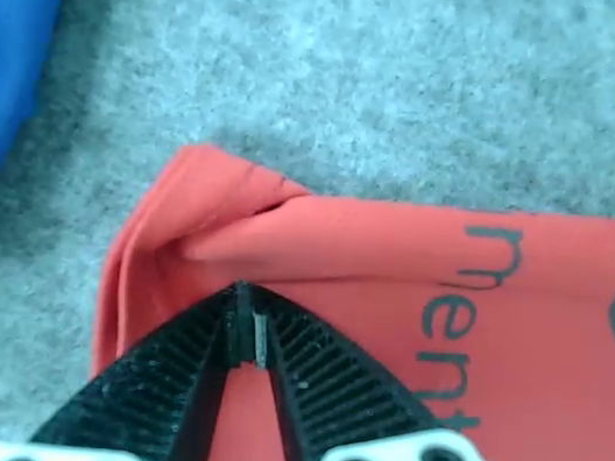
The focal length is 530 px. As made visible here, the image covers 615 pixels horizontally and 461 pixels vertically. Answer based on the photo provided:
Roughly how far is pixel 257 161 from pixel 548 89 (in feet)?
0.208

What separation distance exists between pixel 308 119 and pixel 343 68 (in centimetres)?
1.3

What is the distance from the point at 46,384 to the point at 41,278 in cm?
2.6

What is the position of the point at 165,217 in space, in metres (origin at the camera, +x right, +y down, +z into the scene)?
(-0.029, -0.003, 0.107)

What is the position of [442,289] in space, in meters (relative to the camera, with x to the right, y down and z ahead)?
(0.030, 0.013, 0.122)

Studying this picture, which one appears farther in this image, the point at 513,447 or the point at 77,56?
the point at 513,447

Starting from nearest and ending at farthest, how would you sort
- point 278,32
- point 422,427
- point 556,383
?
1. point 422,427
2. point 278,32
3. point 556,383

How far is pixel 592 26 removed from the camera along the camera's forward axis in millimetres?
113

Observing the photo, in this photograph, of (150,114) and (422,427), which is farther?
(150,114)

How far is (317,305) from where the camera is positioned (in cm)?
12.1

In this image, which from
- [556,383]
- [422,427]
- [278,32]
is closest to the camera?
[422,427]

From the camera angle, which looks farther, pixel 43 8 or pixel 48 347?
pixel 48 347

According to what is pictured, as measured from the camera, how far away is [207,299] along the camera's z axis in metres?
0.112

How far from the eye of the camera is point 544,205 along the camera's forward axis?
0.402 ft

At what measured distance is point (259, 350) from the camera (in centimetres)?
11.5

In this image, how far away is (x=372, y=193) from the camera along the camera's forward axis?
0.117m

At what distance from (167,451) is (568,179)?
0.099 m

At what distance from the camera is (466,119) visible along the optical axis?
0.378 feet

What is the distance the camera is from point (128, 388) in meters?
0.090

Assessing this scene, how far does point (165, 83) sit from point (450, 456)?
0.084 m

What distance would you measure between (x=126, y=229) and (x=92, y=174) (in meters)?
0.014

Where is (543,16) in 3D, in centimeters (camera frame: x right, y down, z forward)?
(4.9, -4.4, 11.1)

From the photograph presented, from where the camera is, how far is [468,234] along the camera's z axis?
11.5 cm
